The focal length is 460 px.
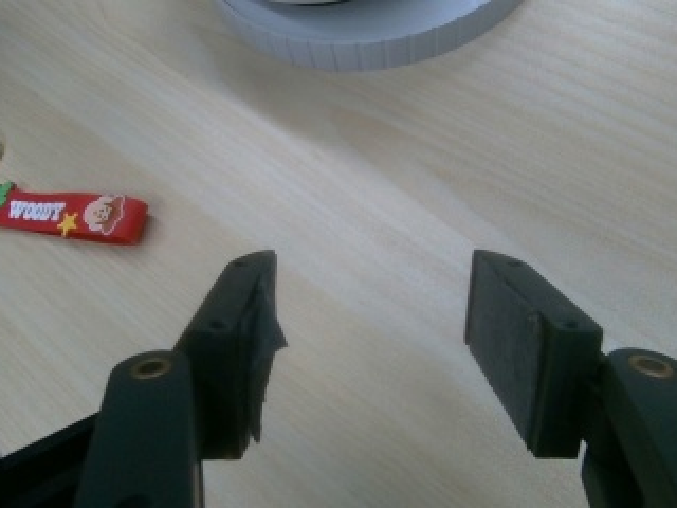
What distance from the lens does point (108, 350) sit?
0.170 meters

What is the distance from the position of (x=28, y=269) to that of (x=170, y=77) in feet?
0.337

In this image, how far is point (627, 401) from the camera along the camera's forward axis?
0.062 m

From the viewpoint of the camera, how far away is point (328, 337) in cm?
16.0

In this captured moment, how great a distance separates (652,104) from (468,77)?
6.7 centimetres

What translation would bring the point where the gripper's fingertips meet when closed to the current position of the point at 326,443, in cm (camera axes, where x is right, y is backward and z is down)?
(-1.1, -3.7, 5.5)

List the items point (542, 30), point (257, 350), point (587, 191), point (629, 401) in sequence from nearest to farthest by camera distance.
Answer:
point (629, 401) → point (257, 350) → point (587, 191) → point (542, 30)

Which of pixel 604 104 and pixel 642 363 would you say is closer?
pixel 642 363

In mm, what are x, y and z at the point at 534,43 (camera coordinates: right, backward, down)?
(79, -185, -85)

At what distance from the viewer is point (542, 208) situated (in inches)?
6.45

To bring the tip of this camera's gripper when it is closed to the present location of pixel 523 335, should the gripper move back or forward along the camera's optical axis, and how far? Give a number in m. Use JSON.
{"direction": "back", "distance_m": 0.034}

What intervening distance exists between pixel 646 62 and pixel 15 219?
0.846ft

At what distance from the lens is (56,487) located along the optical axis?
2.36 inches

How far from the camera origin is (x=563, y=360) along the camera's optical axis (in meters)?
0.072

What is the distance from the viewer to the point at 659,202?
0.521 ft

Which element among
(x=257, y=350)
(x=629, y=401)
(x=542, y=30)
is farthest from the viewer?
(x=542, y=30)

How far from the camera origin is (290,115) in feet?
0.626

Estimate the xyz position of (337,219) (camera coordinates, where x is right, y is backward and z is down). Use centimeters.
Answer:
(0.0, -17.4, -1.3)

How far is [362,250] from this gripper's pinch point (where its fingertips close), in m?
0.056

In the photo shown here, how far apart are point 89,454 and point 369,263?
0.123 metres

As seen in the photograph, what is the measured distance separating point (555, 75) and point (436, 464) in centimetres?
15.0

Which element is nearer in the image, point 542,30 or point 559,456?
point 559,456

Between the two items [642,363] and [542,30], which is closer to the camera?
[642,363]

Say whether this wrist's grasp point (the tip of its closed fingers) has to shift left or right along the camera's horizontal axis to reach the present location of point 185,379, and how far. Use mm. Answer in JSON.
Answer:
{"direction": "left", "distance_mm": 29}

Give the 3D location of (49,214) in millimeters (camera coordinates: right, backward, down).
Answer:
(-116, -182, -16)

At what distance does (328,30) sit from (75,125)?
4.80 inches

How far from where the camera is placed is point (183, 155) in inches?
7.58
